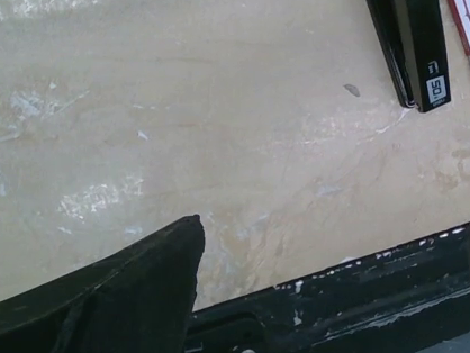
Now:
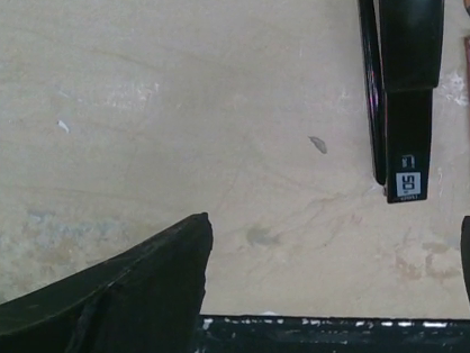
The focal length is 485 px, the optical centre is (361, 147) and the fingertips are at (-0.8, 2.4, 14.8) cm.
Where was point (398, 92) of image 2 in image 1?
[414, 9]
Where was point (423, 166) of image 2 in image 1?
[444, 70]
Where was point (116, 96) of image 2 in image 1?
[182, 95]
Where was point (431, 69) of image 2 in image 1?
out of view
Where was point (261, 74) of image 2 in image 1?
[295, 43]
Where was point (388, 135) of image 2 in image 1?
[414, 50]
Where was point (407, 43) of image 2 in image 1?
out of view
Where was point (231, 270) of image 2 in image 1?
[307, 228]
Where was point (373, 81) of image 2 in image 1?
[381, 25]
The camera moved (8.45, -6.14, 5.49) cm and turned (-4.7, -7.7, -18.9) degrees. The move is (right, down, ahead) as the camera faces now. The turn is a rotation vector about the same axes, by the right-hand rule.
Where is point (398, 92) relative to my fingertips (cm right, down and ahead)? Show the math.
In image 1: (414, 9)
Lens distortion: small
Corrected for the turn = (414, 9) rotated by (4.7, 7.7, 18.9) degrees = (534, -2)
Parallax in x = 534 - 398 = 136 px
Pixels from centre = 534 - 361 = 173 px
Depth = (focal length × move right - pixels from centre × move ahead) / parallax = (485 × 8.45 - 173 × 5.49) / 136 = (4098.25 - 949.77) / 136 = 3148.48 / 136 = 23.2 cm
Right of the camera = (x - centre x) × depth / focal length = (398 - 361) × 23.2 / 485 = 1.8 cm
Down from the camera = (y - centre y) × depth / focal length = (92 - 147) × 23.2 / 485 = -2.6 cm
From the fingertips = (right, down, depth) - fingertips = (1.8, -2.6, 23.2) - (-0.8, 2.4, 14.8) = (2.6, -5.0, 8.4) cm
If I closed now, would that point be between the fingertips? no
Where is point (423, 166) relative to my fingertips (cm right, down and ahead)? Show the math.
In image 1: (444, 70)
Lens distortion: small
Corrected for the turn = (444, 70) rotated by (4.7, 7.7, 18.9) degrees = (542, 70)
Parallax in x = 542 - 423 = 119 px
Pixels from centre = 542 - 361 = 181 px
Depth = (focal length × move right - pixels from centre × move ahead) / parallax = (485 × 8.45 - 181 × 5.49) / 119 = (4098.25 - 993.69) / 119 = 3104.56 / 119 = 26.1 cm
Right of the camera = (x - centre x) × depth / focal length = (423 - 361) × 26.1 / 485 = 3.3 cm
Down from the camera = (y - centre y) × depth / focal length = (166 - 147) × 26.1 / 485 = 1.0 cm
From the fingertips = (right, down, depth) - fingertips = (3.3, 1.0, 26.1) - (-0.8, 2.4, 14.8) = (4.1, -1.4, 11.3) cm
If I closed now, would that point be between the fingertips? no
